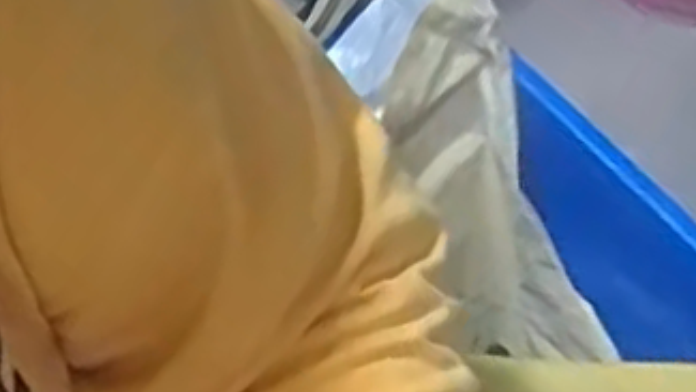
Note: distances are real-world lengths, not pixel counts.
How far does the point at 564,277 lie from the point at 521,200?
0.067 m

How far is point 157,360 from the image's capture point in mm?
317

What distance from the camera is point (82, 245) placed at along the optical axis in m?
0.280

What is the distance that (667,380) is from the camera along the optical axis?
491 millimetres

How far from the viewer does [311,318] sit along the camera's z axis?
1.090 feet

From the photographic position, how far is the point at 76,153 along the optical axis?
263mm

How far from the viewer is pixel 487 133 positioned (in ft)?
2.938

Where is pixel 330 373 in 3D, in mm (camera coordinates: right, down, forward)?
(-5, 48, 328)

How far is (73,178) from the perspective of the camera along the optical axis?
26.7cm

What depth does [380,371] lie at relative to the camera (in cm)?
33.2

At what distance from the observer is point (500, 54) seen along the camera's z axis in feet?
2.839

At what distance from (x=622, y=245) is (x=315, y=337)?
56.7 cm

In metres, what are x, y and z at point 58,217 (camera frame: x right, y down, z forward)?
(-0.064, 0.005, 0.272)

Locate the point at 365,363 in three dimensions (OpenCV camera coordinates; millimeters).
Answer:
(5, 45, 331)
